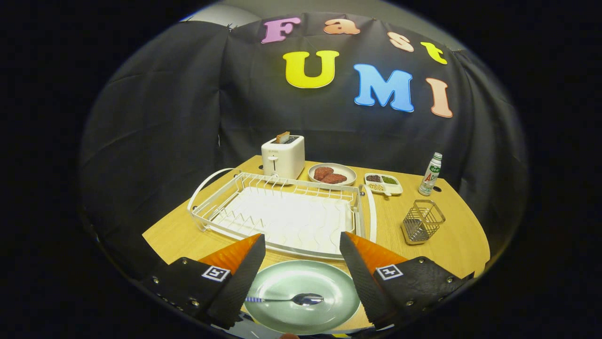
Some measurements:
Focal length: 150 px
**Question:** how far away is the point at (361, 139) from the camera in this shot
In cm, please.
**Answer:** Roughly 77.3 cm

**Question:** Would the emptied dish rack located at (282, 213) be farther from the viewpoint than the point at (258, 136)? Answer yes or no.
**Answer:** No

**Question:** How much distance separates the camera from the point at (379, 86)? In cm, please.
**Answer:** Roughly 63.0 cm

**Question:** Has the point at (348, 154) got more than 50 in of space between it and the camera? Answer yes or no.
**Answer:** No

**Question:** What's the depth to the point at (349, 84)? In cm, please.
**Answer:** Roughly 66.3 cm

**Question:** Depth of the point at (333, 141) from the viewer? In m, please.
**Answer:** Roughly 0.807 m

